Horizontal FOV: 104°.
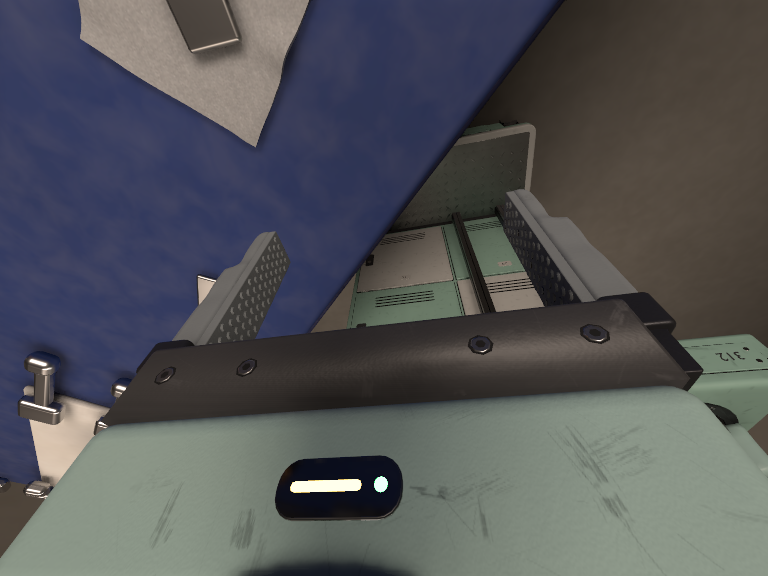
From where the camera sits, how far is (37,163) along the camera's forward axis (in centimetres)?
34.0

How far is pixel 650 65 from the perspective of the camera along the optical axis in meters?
0.88

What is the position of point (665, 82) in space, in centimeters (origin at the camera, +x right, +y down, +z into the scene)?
(84.3, -61.6, 90.2)

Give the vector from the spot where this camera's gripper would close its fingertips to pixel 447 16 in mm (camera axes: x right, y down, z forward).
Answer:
(51, -197, 100)

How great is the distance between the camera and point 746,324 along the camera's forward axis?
4.939 feet

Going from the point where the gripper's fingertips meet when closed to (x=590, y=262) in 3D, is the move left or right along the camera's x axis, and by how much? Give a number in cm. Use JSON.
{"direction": "right", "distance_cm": 5.9}

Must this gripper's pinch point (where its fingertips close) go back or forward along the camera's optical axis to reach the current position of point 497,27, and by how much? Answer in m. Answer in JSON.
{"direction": "forward", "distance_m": 0.104}

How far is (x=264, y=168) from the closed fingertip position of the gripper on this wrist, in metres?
0.25

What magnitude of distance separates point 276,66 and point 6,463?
145.8cm

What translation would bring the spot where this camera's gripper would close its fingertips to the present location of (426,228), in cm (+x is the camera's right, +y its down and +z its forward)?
(14.1, -17.1, 86.0)

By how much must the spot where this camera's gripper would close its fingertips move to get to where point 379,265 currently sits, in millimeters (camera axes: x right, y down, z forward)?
(-15, -38, 743)

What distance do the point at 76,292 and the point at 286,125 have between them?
44.1cm

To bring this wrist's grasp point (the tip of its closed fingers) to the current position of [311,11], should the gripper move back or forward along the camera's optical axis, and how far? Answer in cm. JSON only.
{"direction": "forward", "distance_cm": 10.1}

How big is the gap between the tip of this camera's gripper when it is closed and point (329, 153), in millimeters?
215

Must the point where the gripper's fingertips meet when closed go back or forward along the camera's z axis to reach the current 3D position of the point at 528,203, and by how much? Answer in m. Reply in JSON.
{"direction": "back", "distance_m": 0.028}

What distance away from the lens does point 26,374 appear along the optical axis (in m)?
0.61

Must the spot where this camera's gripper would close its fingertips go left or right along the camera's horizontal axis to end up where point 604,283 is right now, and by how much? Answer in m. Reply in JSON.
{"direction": "right", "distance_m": 0.058}

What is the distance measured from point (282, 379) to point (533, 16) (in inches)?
13.32

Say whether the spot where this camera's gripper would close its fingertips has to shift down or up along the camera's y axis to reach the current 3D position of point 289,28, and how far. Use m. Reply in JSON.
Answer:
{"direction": "up", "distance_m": 0.190}

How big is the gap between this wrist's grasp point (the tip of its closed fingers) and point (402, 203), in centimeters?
22.0
